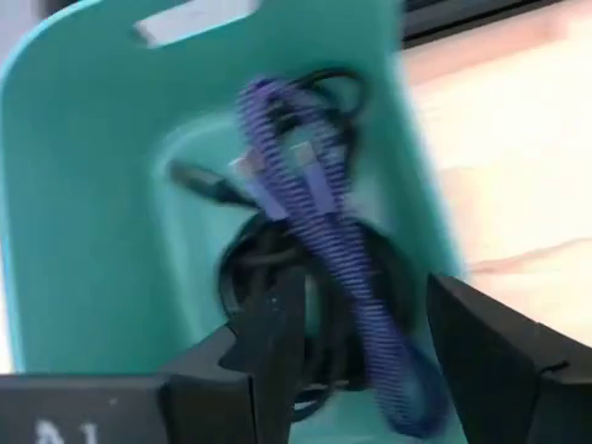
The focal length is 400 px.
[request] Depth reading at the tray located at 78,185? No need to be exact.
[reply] 157 mm.
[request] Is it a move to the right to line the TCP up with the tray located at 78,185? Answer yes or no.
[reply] No.
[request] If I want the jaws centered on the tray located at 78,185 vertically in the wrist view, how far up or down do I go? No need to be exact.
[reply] 17 mm up.
